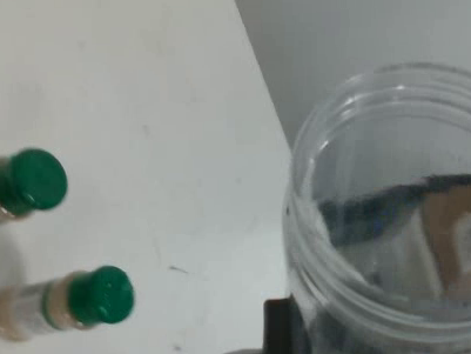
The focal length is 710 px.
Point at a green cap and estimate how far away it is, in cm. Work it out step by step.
Pixel: (29, 182)
Edge pixels: (22, 151), (34, 210)
Size in the image = sqrt((34 - 22)^2 + (210 - 151)^2) = 60 px
Actual size: about 3.3 cm
Depth = focal length * actual size / size in the image = 710 * 3.3 / 60 = 39.0 cm
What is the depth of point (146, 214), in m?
0.618
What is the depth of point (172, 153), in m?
0.660
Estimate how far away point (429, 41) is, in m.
1.014
